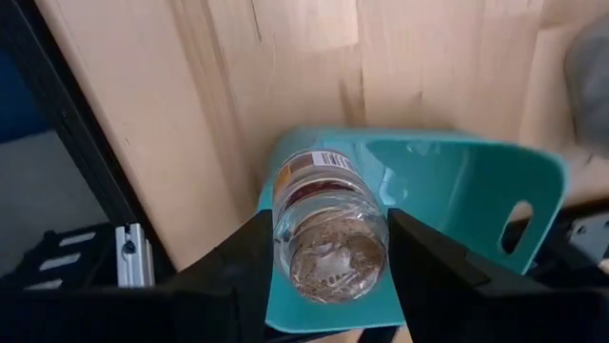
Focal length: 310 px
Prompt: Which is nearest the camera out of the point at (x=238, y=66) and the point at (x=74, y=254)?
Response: the point at (x=238, y=66)

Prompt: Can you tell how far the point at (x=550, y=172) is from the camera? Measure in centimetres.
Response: 20.4cm

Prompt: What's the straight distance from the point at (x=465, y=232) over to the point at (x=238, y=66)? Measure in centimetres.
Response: 24.2cm

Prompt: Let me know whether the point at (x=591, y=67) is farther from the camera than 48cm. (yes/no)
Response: no

